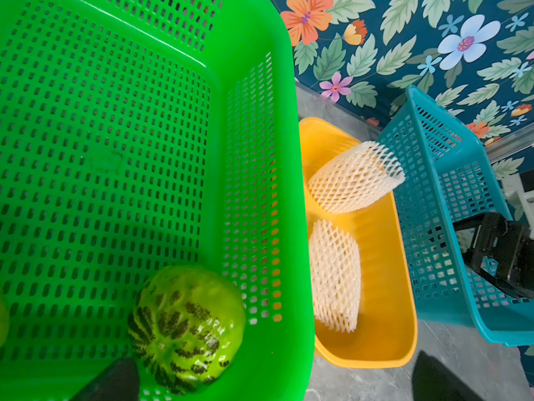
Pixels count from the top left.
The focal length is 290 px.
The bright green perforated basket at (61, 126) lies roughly 24.8 centimetres from the fingertips.
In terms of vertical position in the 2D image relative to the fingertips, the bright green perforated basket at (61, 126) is further up.
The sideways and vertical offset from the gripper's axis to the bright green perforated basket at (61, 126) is 17.6 centimetres to the left and 3.8 centimetres up.
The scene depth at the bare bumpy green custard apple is 16.5 centimetres.
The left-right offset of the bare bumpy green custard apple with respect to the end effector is 5.4 centimetres to the left.
